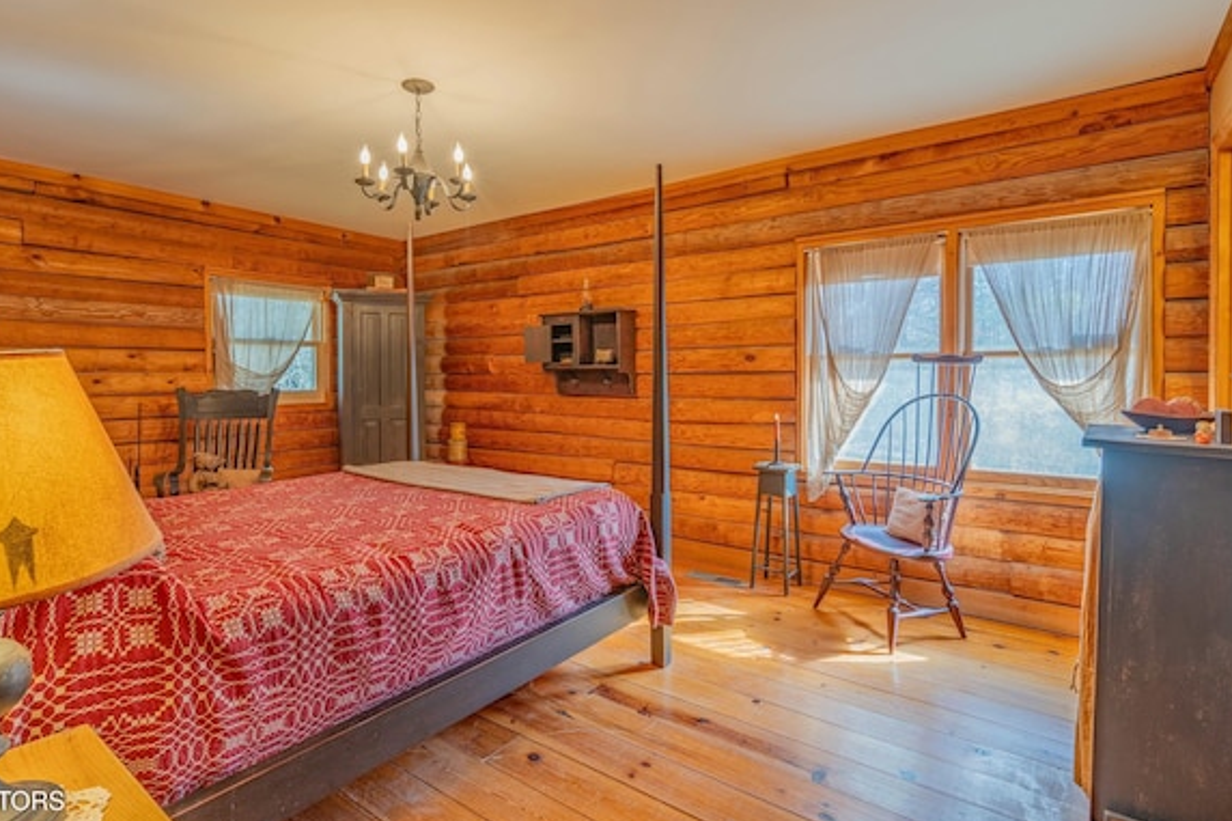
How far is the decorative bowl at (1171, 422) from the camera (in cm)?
172.4
